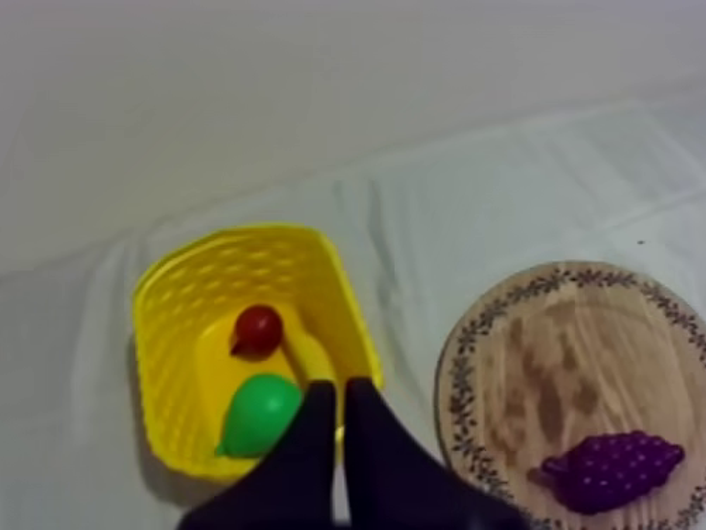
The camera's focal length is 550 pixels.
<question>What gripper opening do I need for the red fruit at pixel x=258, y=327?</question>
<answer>about 5 cm</answer>
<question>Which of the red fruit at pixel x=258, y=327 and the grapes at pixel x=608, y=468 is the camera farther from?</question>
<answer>the red fruit</answer>
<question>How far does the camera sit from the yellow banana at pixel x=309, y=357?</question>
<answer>about 53 cm</answer>
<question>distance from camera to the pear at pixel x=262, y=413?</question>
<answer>about 45 cm</answer>
